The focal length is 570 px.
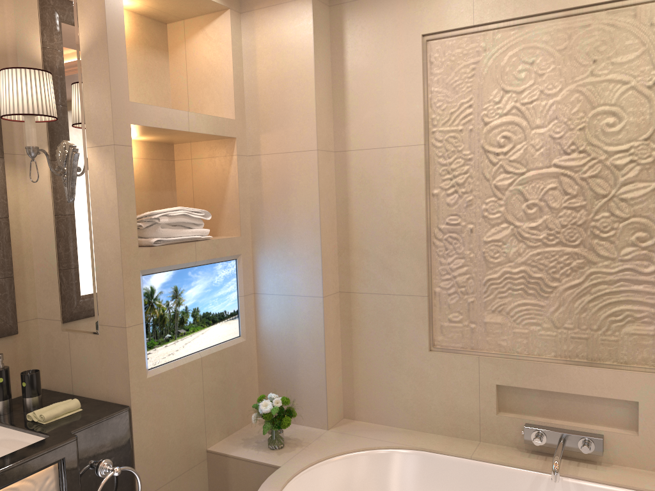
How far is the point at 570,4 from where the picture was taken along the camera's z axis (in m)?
2.05

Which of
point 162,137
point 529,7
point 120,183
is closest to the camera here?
point 120,183

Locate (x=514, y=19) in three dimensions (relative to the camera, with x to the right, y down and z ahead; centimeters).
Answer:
(71, -86, 216)

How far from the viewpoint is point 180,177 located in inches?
107

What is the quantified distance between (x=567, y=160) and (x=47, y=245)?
2001 millimetres

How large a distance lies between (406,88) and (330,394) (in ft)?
4.52

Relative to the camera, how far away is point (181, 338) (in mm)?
2269

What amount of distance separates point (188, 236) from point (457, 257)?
3.63ft

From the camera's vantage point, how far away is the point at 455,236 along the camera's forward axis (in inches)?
92.9

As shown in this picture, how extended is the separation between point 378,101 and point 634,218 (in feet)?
3.62

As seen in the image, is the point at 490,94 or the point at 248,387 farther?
the point at 248,387

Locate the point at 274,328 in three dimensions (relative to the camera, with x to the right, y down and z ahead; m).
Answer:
(-0.25, 0.38, 2.62)

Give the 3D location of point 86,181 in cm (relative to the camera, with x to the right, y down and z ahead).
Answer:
(-86, -23, 203)

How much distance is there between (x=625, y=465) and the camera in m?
2.10

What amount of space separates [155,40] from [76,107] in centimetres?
75

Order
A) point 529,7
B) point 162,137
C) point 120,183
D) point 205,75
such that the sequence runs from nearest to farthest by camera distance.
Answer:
point 120,183, point 529,7, point 162,137, point 205,75

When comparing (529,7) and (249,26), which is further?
(249,26)

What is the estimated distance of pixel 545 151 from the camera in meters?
2.16

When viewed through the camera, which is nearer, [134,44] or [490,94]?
[490,94]

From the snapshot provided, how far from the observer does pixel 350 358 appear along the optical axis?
262 cm

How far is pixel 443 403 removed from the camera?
242 cm

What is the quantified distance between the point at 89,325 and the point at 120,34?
1.05m

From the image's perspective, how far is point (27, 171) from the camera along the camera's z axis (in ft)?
7.18
